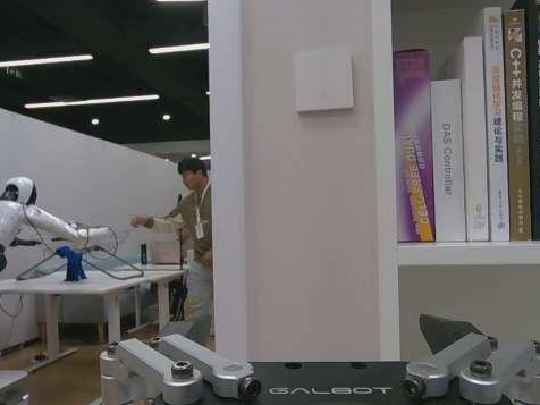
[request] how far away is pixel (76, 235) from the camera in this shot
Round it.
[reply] 2.5 m
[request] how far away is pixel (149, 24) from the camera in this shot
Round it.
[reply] 5.7 m
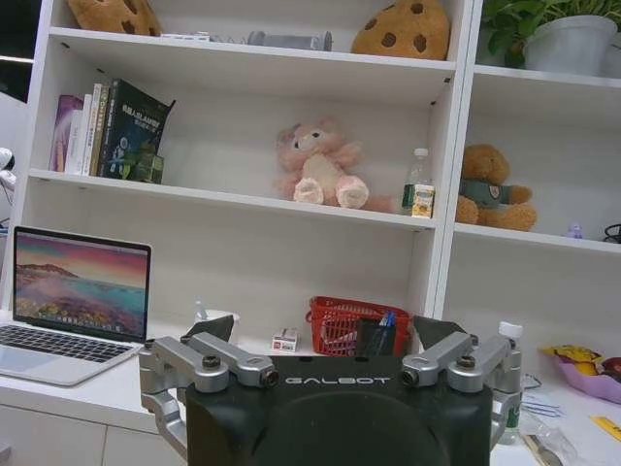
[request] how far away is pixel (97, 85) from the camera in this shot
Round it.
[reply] 0.9 m
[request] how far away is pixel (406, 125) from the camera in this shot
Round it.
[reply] 1.0 m
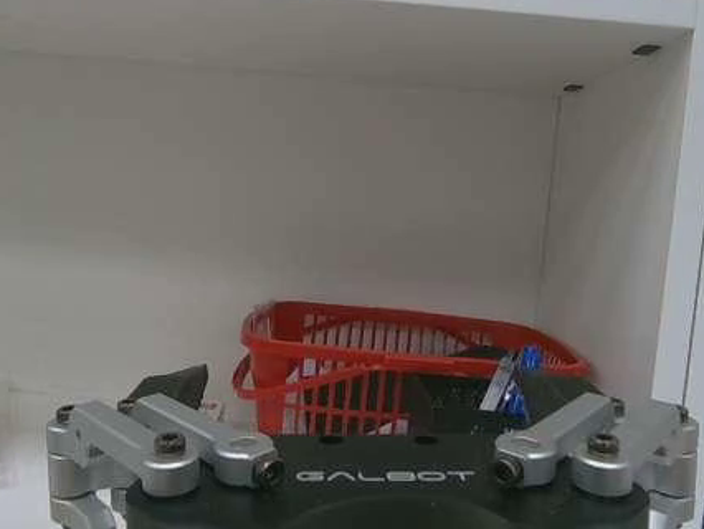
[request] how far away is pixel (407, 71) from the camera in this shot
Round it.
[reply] 0.5 m
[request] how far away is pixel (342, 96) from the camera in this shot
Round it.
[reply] 0.6 m
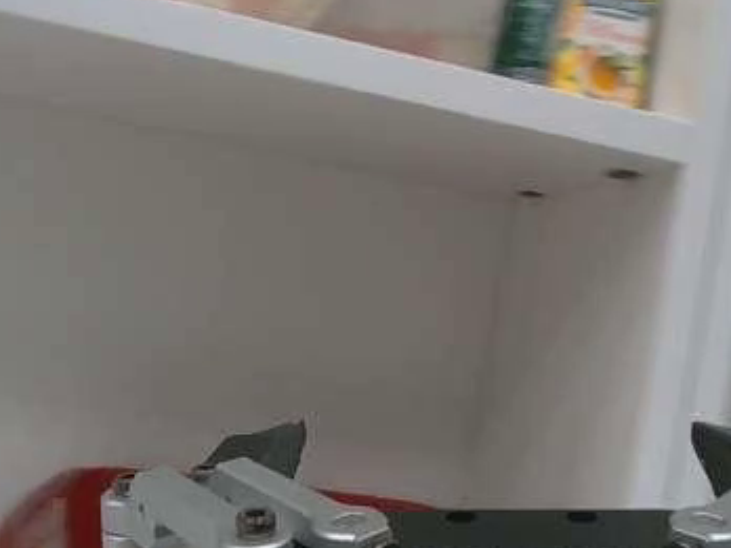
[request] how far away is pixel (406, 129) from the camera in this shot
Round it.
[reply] 0.3 m
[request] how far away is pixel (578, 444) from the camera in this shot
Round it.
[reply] 0.4 m
